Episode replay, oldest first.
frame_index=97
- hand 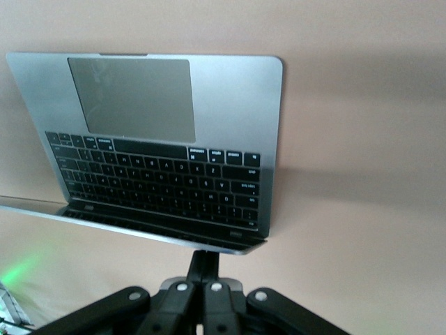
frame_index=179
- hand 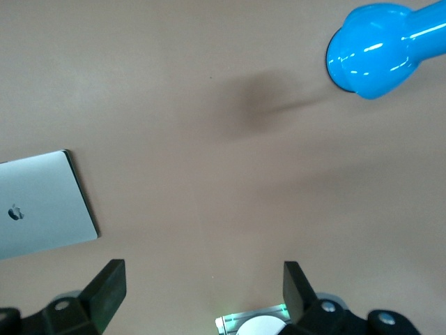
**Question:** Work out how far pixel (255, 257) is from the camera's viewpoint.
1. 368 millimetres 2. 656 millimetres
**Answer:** 2

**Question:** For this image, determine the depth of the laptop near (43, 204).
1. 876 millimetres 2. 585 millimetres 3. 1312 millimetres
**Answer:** 2

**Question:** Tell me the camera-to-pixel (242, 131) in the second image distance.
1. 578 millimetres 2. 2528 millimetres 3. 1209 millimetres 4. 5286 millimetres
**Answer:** 1

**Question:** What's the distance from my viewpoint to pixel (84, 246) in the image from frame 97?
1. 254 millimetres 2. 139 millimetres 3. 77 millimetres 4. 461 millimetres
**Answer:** 4

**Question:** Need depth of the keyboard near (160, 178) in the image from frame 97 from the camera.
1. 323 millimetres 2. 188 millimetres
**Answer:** 1

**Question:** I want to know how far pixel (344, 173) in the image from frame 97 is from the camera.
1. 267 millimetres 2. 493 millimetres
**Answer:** 1

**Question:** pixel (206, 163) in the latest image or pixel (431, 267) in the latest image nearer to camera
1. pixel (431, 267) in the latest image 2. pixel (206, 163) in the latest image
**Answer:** 2

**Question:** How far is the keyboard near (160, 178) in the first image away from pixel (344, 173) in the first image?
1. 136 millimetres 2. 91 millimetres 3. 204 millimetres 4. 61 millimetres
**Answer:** 3

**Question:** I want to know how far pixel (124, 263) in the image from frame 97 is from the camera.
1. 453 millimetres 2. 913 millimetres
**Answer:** 1

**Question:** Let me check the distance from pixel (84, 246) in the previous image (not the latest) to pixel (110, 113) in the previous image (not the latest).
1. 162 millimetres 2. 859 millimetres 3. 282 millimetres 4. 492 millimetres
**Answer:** 3

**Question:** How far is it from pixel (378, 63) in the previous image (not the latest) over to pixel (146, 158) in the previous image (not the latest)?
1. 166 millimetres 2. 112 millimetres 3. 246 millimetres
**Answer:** 3

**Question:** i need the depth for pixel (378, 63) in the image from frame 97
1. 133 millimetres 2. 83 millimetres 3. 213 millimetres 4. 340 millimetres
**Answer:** 3

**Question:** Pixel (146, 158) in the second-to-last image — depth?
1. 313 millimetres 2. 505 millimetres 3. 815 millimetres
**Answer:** 1

